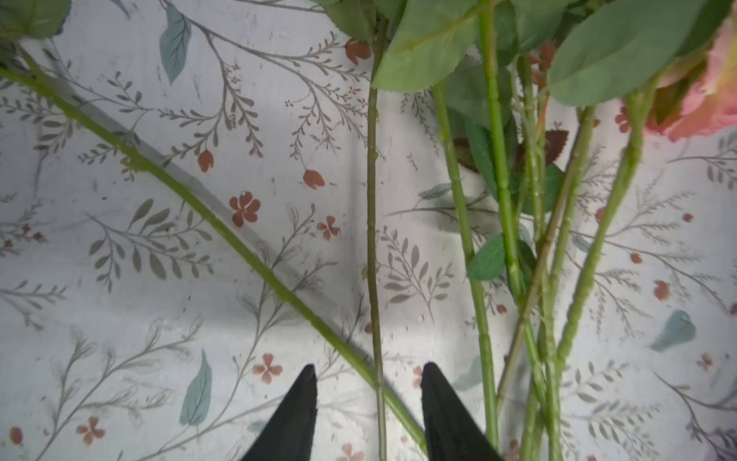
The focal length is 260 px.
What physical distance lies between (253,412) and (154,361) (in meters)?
0.055

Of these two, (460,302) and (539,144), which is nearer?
(539,144)

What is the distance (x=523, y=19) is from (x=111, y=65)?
199 millimetres

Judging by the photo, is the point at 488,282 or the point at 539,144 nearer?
the point at 539,144

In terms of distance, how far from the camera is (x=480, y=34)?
0.352ft

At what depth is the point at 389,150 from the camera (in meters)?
0.147

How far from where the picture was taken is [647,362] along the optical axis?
0.510 feet

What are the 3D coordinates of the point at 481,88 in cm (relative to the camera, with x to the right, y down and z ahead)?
(5.3, -6.2, 12.1)

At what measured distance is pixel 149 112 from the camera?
13.6 centimetres

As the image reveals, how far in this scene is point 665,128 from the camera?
0.484 feet

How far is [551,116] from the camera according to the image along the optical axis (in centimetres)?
15.6

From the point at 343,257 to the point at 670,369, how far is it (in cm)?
20.8

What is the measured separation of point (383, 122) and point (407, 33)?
0.045 m

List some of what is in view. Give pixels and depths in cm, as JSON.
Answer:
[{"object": "loose flowers", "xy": [498, 179], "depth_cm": 12.2}, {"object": "printed counter", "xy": [159, 279], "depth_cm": 13.3}]

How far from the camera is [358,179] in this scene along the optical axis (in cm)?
14.4

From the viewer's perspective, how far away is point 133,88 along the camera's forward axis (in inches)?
5.34

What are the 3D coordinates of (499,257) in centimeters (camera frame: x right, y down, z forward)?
(6.3, 1.2, 12.4)
